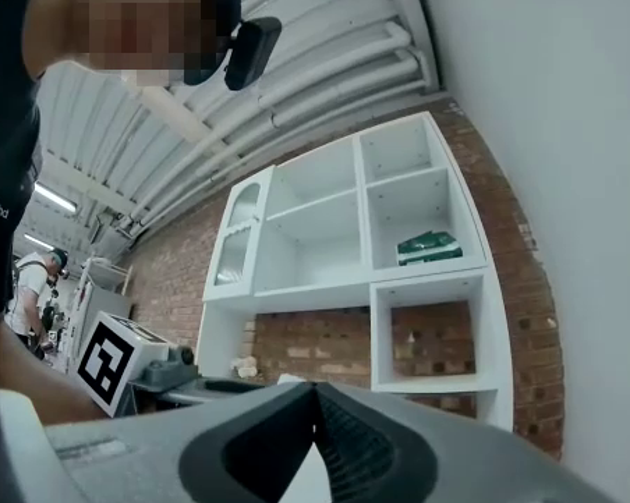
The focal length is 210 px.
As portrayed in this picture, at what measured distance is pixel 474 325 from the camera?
51.5 cm

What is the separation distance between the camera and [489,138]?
0.827 metres

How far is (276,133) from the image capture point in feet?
5.142

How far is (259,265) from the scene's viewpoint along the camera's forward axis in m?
0.791

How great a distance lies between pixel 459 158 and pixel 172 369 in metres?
1.312

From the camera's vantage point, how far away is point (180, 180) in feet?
6.868

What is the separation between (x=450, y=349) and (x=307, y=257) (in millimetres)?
715

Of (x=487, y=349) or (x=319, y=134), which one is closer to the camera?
(x=487, y=349)

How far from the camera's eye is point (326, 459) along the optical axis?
7.8 centimetres

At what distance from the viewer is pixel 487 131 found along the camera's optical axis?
2.734 feet

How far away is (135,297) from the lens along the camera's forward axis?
2.221 metres

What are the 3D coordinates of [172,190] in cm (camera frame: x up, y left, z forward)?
(73.7, 163.9, 214.7)

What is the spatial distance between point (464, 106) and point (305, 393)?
162.3 centimetres

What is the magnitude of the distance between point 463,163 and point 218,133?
169.3 centimetres

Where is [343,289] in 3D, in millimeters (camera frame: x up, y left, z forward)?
(-109, -83, 601)

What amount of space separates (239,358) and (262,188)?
81.3 centimetres

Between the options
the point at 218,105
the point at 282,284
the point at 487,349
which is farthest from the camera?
the point at 218,105

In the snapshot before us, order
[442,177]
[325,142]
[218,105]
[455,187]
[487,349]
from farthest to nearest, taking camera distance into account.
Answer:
[218,105] → [325,142] → [442,177] → [455,187] → [487,349]

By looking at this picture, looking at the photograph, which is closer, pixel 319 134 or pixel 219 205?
pixel 319 134

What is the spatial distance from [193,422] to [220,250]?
0.971 metres

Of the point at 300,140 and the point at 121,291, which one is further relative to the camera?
the point at 121,291

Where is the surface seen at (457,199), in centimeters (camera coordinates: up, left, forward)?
(15.6, -40.9, 53.6)

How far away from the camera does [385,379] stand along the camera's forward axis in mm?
470
